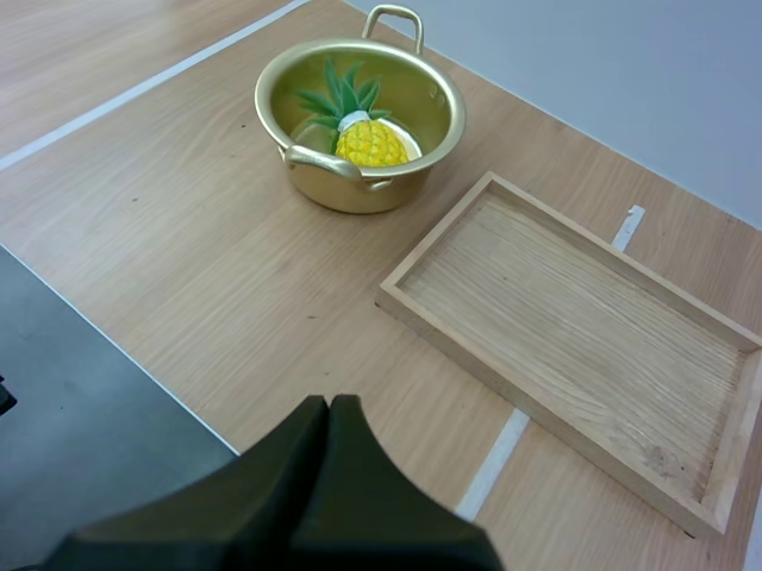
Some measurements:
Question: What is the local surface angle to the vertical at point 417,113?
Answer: roughly 13 deg

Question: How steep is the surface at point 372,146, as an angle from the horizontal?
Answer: roughly 13 deg

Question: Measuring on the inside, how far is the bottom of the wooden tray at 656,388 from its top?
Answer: roughly 16 millimetres

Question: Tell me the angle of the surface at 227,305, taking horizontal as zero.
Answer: roughly 0 deg

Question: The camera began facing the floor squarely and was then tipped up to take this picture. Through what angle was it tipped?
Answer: roughly 32 deg

